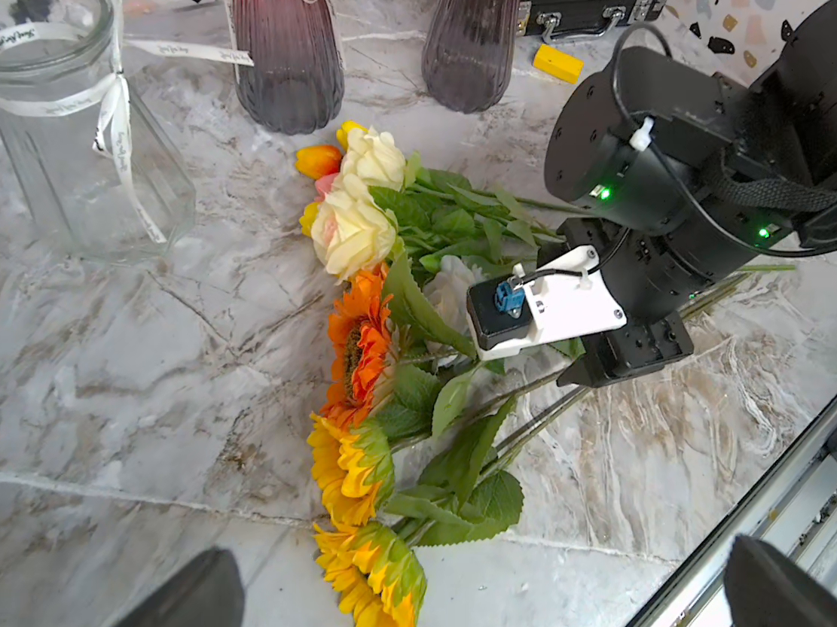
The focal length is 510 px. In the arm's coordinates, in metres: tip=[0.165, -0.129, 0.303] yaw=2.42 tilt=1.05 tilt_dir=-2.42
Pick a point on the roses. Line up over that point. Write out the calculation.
Roses: at (355, 229)
Going straight down, the gripper lands at: (393, 612)
Offset right in the picture ≈ -0.052 m
Offset up in the picture ≈ 0.227 m
Picture right, in the arm's axes = (cos(yaw), sin(yaw)) = (cos(2.42), sin(2.42)) = (-0.751, 0.661)
Picture up, in the arm's axes = (-sin(yaw), cos(yaw)) = (-0.661, -0.751)
Move = offset right × picture right + offset up × picture up = -0.052 × (-0.751, 0.661) + 0.227 × (-0.661, -0.751) = (-0.111, -0.205) m
Target = tip + move = (0.165, -0.129) + (-0.111, -0.205) = (0.054, -0.334) m
Distance to move = √((-0.111)² + (-0.205)²) = 0.233 m
Lined up before moving (within 0.02 m)? 0.233 ≥ 0.02, so no
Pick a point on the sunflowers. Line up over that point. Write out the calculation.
Sunflowers: at (358, 352)
Going straight down, the gripper lands at: (393, 612)
Offset right in the picture ≈ -0.037 m
Offset up in the picture ≈ 0.139 m
Picture right, in the arm's axes = (cos(yaw), sin(yaw)) = (cos(2.42), sin(2.42)) = (-0.751, 0.661)
Picture up, in the arm's axes = (-sin(yaw), cos(yaw)) = (-0.661, -0.751)
Move = offset right × picture right + offset up × picture up = -0.037 × (-0.751, 0.661) + 0.139 × (-0.661, -0.751) = (-0.064, -0.129) m
Target = tip + move = (0.165, -0.129) + (-0.064, -0.129) = (0.101, -0.258) m
Distance to move = √((-0.064)² + (-0.129)²) = 0.144 m
Lined up before moving (within 0.02 m)? 0.144 ≥ 0.02, so no
